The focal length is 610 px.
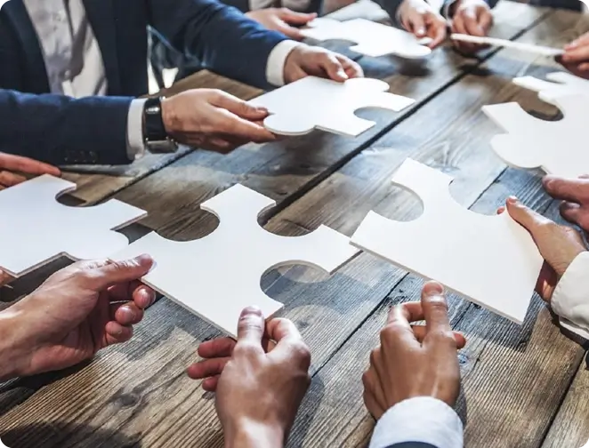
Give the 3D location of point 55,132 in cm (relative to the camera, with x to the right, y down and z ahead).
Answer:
(-42, -16, 107)

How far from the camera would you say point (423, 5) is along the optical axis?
163cm

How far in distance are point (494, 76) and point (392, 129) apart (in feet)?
1.26

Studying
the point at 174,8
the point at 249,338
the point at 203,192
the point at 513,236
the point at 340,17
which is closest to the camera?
the point at 249,338

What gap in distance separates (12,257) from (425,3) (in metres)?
1.29

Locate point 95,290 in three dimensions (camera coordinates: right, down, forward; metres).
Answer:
(-0.24, 0.08, 0.73)

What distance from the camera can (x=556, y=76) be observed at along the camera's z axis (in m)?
1.40

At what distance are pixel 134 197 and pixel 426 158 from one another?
0.53m

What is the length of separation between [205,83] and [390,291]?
2.55ft

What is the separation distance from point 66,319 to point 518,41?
1.43m

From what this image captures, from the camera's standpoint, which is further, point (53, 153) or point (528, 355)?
point (53, 153)

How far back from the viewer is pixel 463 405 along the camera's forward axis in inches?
26.8

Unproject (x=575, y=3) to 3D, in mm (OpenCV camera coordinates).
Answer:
(884, -697, 1934)

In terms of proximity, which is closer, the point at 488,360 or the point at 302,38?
the point at 488,360

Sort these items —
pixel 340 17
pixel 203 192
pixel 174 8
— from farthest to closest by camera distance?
pixel 340 17
pixel 174 8
pixel 203 192

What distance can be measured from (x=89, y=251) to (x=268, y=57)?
2.18 feet

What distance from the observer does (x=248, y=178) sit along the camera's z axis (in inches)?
42.9

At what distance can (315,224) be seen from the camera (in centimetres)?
96

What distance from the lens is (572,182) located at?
95cm

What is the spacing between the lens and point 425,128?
125 centimetres

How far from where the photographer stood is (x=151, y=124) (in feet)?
3.60

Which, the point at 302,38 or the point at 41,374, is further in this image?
the point at 302,38

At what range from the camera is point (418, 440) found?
0.58m
